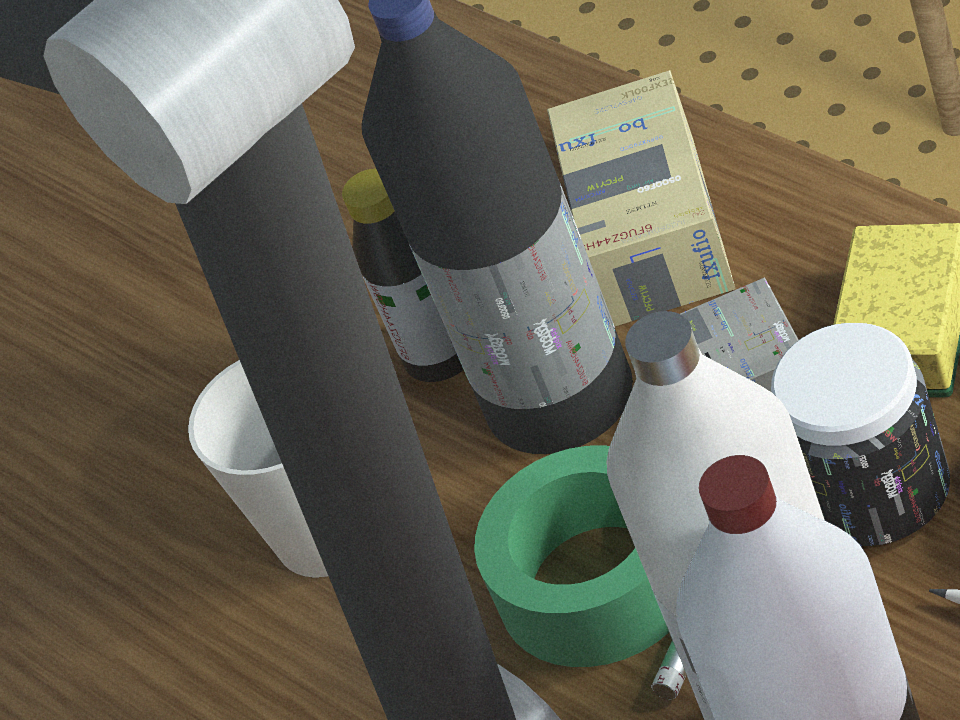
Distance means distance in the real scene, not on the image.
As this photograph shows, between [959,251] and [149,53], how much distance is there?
2.548 feet

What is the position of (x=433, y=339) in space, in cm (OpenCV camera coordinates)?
(-2.7, -1.2, 184.2)

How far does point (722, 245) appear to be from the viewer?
185.3 cm

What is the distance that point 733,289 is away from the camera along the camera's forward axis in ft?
6.06

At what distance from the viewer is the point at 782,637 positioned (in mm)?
1357

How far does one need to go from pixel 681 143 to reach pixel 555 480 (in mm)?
242

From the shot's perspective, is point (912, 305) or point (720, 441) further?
point (912, 305)

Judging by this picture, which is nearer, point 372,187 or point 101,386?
point 372,187

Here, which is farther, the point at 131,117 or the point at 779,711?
the point at 779,711

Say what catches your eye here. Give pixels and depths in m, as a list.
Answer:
- bottle (492, 233): 1.677 m

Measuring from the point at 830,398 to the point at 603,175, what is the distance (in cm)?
27.2

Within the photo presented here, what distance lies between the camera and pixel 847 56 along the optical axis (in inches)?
123.87

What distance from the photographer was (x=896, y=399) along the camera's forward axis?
1627mm

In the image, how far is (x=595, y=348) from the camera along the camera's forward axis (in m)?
1.77

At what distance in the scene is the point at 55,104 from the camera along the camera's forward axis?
2142 millimetres

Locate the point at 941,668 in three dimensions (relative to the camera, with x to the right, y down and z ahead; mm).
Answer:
(236, 157, 1630)

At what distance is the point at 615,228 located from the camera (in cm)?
182.2

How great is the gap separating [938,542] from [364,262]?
0.36 m
